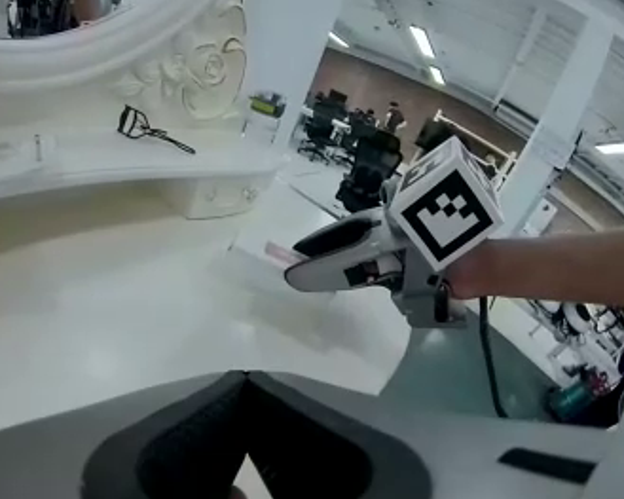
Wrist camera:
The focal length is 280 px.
[request] In this picture, how far from the camera is the spot at [179, 192]? In meters, please.
[reply] 0.348
[request] how much behind the spot at [484, 219] is the spot at [152, 38]
In meters, please.
[reply] 0.040
[request] Please report the distance between the lens and the spot at [152, 137]. In meters, please.
[reply] 0.301
